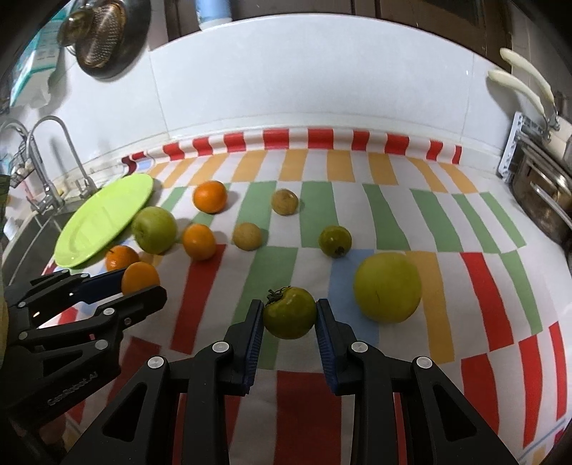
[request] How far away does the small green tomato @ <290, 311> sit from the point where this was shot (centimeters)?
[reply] 10.1 cm
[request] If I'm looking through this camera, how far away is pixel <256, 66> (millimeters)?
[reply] 265 mm
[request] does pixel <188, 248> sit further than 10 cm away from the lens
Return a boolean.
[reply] true
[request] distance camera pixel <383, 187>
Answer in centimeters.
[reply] 26.4 cm
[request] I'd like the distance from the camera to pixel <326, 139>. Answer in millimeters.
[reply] 334 mm
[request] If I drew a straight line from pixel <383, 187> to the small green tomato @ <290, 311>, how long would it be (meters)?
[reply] 0.230 m
